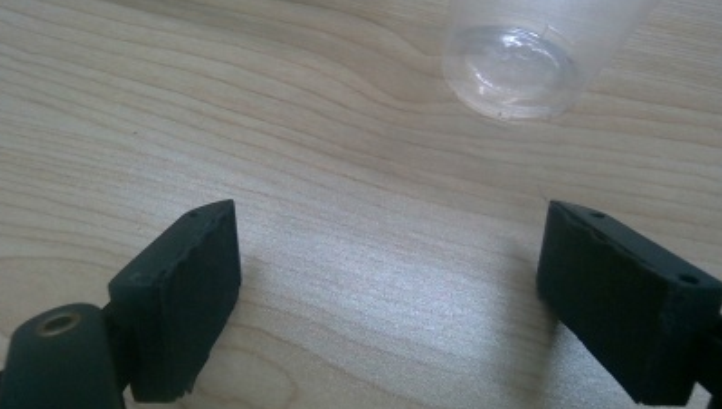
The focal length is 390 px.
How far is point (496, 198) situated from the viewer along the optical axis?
11.6 centimetres

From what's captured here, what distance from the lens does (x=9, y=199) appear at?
0.376 feet

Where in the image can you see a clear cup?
(518, 66)

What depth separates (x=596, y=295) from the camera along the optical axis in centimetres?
7.3

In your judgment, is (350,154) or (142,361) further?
(350,154)

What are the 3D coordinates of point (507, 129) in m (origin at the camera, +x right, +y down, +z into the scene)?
(0.048, -0.025, 0.129)

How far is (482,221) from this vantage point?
0.11m

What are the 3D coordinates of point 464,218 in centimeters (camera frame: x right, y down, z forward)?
(3.0, 0.4, 11.3)

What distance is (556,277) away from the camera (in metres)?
0.08

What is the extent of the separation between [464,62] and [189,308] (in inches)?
4.67

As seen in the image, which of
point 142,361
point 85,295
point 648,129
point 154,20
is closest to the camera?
point 142,361

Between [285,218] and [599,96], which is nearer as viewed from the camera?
[285,218]

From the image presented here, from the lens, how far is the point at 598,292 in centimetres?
7.2

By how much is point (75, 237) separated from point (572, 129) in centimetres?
15.5

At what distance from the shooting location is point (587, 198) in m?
0.12

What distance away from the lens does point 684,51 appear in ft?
0.48

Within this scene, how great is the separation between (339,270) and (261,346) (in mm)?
27

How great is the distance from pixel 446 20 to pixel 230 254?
0.12 meters
